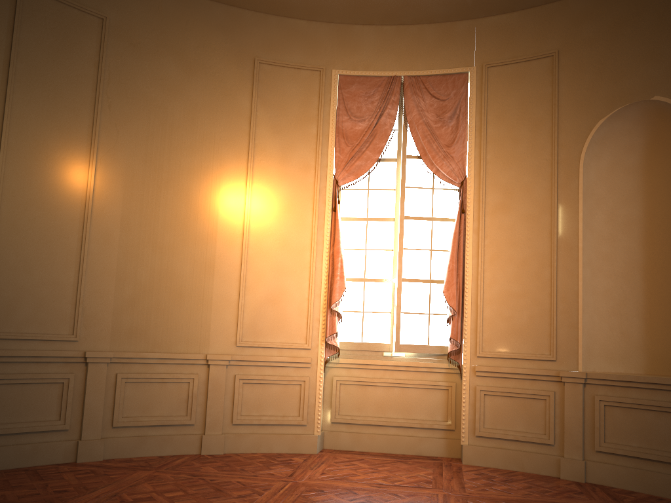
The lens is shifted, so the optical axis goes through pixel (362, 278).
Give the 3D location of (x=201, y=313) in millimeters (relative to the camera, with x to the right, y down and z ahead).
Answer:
(-1472, 321, 5318)

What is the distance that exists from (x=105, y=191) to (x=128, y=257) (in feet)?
1.92

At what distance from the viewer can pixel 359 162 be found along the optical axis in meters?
5.71

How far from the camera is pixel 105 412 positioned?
4.86m

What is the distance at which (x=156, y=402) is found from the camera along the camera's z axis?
5.09 meters

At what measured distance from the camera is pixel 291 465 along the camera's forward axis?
16.1ft

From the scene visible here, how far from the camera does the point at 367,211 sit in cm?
592

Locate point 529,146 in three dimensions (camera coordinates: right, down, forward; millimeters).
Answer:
(1535, -1215, 5348)

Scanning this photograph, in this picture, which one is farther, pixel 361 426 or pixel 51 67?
pixel 361 426

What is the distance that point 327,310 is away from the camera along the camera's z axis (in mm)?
5594

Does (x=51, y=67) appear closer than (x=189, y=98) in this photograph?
Yes

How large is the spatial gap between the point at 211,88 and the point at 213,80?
3.0 inches

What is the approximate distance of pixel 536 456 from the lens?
4974mm

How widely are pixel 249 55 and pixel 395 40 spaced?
147 centimetres

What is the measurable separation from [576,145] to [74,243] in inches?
172

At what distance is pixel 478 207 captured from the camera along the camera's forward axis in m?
5.49

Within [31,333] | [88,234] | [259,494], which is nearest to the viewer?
[259,494]

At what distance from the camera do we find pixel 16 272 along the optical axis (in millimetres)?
4473

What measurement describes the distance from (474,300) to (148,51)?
3743 mm

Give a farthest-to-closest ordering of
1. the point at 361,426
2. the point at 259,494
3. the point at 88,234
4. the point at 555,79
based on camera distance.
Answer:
the point at 361,426
the point at 555,79
the point at 88,234
the point at 259,494

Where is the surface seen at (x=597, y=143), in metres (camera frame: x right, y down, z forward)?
(2.07, -1.19, 5.13)

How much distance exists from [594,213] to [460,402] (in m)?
2.14

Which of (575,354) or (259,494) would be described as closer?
(259,494)
